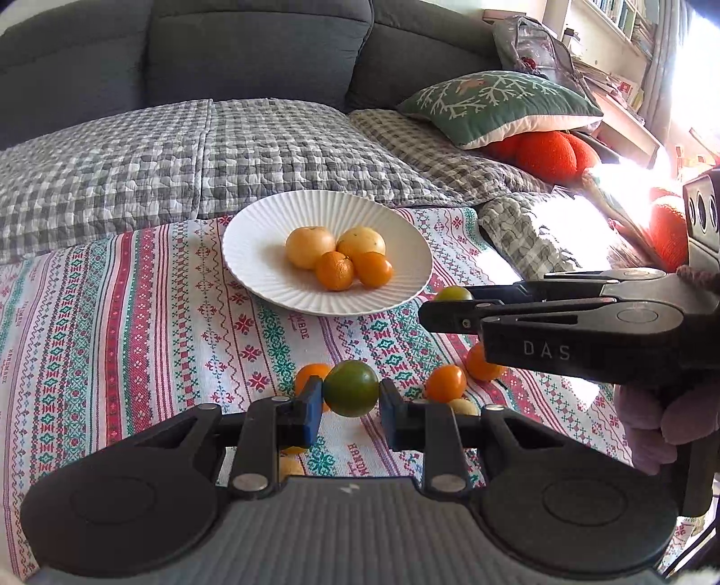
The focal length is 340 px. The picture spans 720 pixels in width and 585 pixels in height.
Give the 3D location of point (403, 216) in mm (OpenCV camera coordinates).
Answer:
(71, -120, 424)

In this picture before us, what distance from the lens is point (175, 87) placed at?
0.630 metres

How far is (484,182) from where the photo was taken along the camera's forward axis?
0.486 metres

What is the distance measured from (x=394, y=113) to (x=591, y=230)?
0.605 metres

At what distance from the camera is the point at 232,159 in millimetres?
409

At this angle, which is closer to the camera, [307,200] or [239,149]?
[307,200]

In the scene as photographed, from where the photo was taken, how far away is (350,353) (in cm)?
28.6

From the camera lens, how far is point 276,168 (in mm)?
417

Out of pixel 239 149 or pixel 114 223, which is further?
pixel 239 149

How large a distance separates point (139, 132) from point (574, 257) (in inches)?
29.16

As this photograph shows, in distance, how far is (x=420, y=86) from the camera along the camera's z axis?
79.7cm

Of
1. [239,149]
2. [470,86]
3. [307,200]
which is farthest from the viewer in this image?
[470,86]

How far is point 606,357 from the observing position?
8.1 centimetres

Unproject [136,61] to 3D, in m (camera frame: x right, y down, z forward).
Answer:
(-0.558, -0.644, 0.560)

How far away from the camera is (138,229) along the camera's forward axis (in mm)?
347

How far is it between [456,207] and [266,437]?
0.465 metres

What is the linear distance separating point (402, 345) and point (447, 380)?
61 mm
